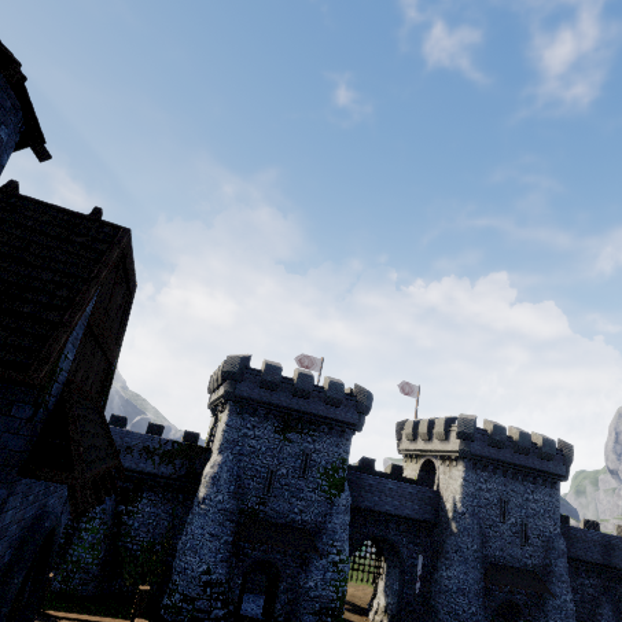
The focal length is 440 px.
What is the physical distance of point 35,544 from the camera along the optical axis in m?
6.67

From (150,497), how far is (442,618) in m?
23.1

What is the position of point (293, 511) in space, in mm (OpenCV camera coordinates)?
(-1323, 14273, 30620)

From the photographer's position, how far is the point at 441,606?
32.5 metres

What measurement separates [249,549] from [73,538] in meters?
11.6

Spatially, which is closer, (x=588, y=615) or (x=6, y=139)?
(x=6, y=139)

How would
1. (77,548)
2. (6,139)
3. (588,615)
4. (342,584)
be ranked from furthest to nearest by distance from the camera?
(588,615) > (342,584) > (77,548) > (6,139)

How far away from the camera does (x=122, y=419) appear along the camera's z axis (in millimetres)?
34832

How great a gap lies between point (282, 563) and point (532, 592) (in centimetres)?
2082

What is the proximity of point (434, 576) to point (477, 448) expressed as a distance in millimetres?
10513

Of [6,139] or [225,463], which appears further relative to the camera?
[225,463]

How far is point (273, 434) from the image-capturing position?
31685 millimetres

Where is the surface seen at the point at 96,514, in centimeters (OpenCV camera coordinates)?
(-1438, 1369, 2844)

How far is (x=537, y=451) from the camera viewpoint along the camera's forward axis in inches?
1505

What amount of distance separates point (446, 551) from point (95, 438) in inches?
1348

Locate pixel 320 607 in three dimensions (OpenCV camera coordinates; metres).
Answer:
(0.59, 19.88, 28.78)

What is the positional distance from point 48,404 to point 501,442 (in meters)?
37.7

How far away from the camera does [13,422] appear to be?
204 inches

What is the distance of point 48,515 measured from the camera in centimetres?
745

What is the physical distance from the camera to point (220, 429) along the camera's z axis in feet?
104

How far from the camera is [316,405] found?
3287 cm

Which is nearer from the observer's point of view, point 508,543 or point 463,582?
point 463,582

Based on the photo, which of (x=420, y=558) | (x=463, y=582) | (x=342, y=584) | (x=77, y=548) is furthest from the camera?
(x=420, y=558)
